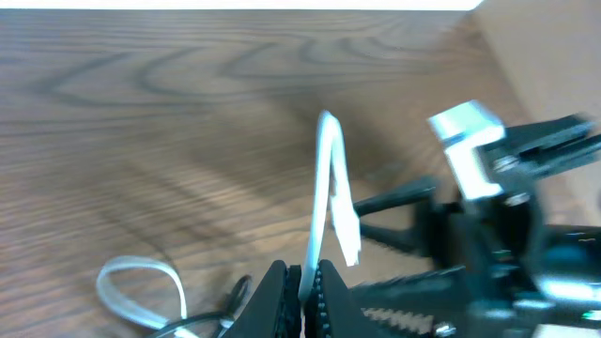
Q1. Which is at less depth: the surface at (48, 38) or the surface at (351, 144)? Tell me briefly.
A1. I'd say the surface at (48, 38).

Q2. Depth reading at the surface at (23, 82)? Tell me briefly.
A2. About 31.2 cm.

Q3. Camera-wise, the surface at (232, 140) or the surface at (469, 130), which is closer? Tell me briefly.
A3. The surface at (469, 130), it seems.

